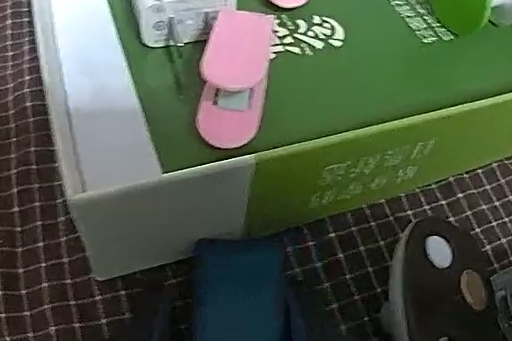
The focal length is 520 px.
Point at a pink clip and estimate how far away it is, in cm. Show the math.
Position in the image: (236, 55)
Opposite edges: (201, 75), (265, 84)
Apparent size = √((265 − 201)² + (84 − 75)²) = 65 px
Real size ≈ 1.7 cm
Distance from the camera = focal length × real size ÷ apparent size = 520 × 1.7 ÷ 65 = 13.6 cm
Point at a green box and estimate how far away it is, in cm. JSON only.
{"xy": [138, 215], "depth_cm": 10.6}
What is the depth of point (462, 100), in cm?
17.0
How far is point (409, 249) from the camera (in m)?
0.12
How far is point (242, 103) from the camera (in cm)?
14.4
